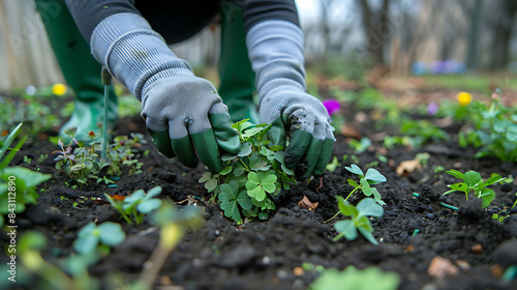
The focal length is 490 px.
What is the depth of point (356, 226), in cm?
52.6
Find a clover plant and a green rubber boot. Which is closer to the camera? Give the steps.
Clover plant: pixel (250, 175), depth: about 60.1 cm
Green rubber boot: pixel (236, 67), depth: about 100.4 cm
Depths: 60.1 < 100.4
Closer to the camera: clover plant
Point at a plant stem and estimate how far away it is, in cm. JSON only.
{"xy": [104, 121], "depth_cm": 71.7}
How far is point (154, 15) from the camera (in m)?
0.944
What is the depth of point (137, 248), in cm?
47.4
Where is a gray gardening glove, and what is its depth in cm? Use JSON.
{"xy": [290, 96], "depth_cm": 67.0}
